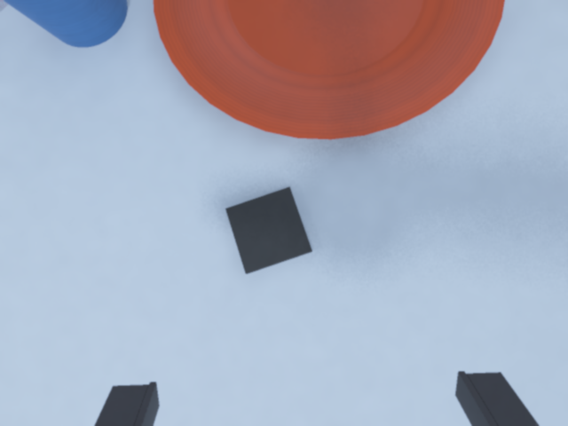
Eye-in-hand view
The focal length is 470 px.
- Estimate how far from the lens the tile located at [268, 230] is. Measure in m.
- 0.317m
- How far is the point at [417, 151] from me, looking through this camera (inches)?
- 12.9in
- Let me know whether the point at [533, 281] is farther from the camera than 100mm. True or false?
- True
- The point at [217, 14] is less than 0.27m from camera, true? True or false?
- False
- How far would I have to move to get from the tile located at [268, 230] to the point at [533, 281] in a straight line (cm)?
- 17.5cm
